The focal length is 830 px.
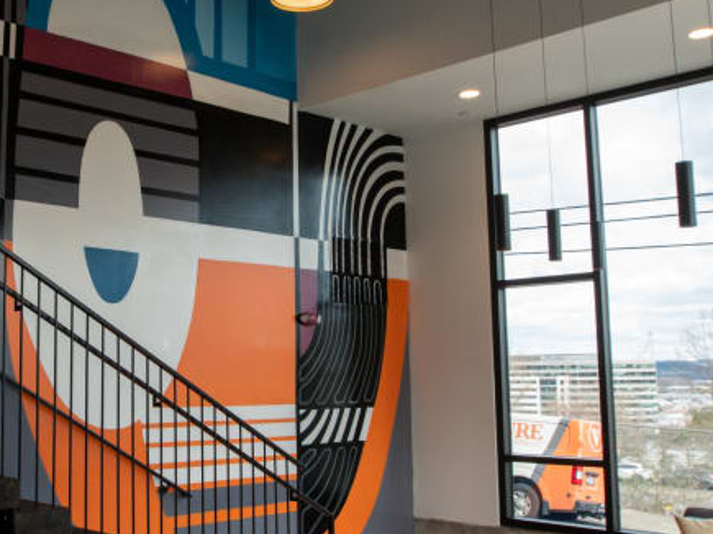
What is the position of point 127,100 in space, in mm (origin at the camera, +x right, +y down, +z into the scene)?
(-1885, -1362, 6678)

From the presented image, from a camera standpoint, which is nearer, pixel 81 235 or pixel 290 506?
pixel 81 235

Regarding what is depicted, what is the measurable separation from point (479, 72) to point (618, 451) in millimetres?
3608

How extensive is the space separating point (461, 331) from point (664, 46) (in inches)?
125

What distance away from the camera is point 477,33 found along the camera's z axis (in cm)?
730

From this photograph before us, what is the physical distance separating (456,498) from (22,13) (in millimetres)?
6106

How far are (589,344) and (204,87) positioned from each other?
4.27 meters

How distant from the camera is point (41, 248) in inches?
231

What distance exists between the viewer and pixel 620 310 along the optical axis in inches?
318

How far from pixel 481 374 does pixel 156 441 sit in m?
3.63

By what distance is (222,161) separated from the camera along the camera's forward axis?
743 cm

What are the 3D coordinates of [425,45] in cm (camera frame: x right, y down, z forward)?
(56, -193, 759)

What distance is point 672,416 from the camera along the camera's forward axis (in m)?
7.71

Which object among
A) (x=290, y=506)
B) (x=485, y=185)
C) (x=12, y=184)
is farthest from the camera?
(x=485, y=185)

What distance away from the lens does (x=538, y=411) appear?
8.36 m

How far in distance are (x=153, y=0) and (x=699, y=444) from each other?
5.99 m

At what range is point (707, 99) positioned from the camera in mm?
7864

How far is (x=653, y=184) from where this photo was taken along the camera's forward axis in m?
8.04

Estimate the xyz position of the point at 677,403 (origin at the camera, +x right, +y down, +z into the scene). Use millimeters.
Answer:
(2741, 1211, 7718)

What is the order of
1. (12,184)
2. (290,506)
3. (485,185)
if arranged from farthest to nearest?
(485,185) > (290,506) > (12,184)

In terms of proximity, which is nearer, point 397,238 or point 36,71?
point 36,71

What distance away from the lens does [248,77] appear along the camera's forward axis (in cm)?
783

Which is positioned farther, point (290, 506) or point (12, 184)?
point (290, 506)
